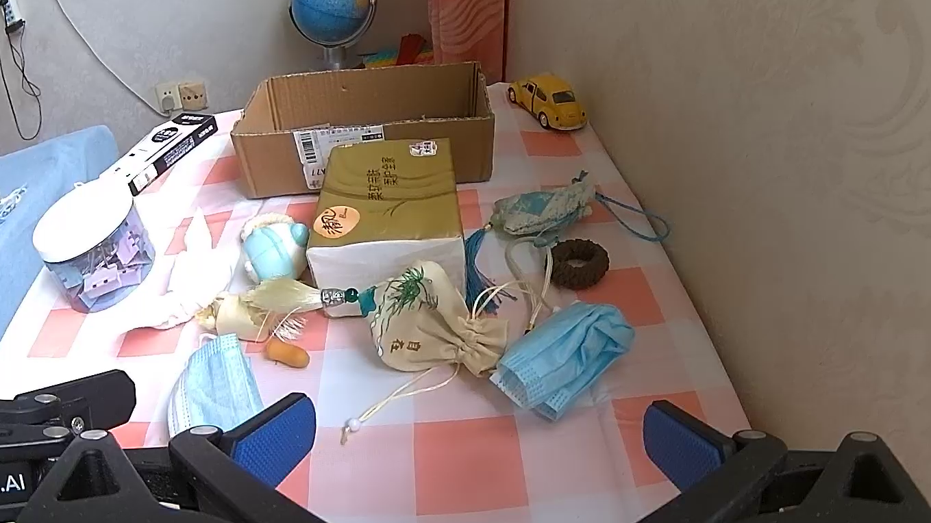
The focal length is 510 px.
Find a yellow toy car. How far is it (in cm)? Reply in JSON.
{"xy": [546, 96], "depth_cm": 52.1}
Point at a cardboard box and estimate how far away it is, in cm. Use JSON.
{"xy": [294, 118], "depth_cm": 51.1}
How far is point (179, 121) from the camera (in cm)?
53.8
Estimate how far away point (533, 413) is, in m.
0.277
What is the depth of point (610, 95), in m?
0.482
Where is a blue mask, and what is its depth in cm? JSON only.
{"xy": [557, 359], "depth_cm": 26.5}
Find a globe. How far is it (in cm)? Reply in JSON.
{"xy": [333, 3], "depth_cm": 103.0}
